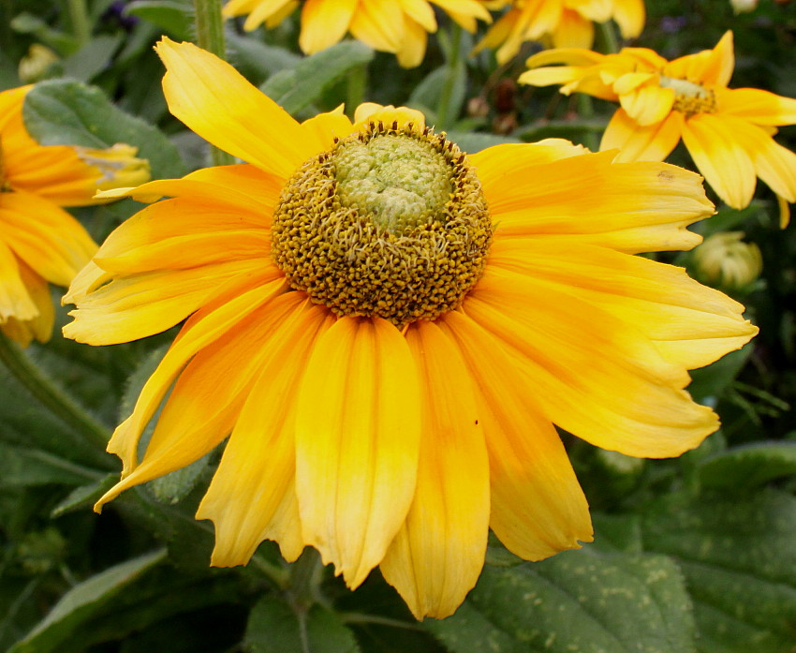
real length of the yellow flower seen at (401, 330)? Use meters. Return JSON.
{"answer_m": 0.098}

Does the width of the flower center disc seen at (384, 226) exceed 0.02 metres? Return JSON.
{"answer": true}

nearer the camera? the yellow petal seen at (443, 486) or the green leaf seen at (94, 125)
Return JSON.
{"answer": "yellow petal"}

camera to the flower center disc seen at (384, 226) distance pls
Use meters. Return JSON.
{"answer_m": 0.175}

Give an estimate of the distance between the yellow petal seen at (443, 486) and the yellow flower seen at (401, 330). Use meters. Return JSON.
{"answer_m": 0.026}

